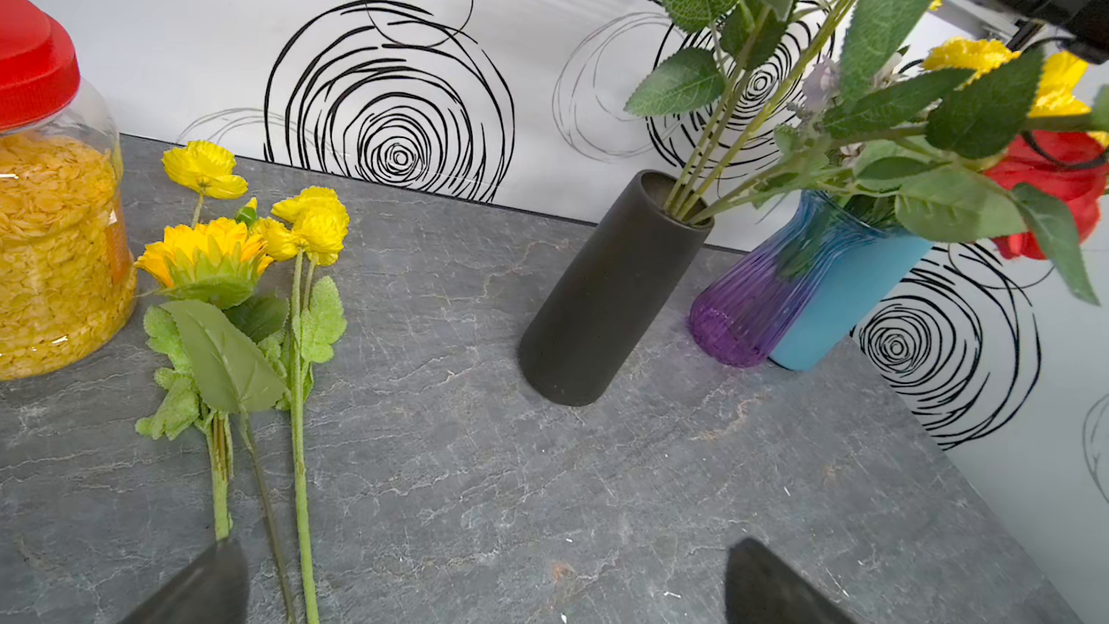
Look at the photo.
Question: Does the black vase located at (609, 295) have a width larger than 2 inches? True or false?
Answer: true

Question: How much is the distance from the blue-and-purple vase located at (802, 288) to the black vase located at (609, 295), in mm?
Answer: 314

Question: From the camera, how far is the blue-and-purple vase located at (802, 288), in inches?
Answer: 22.2

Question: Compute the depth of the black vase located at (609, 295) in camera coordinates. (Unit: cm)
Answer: 39.5

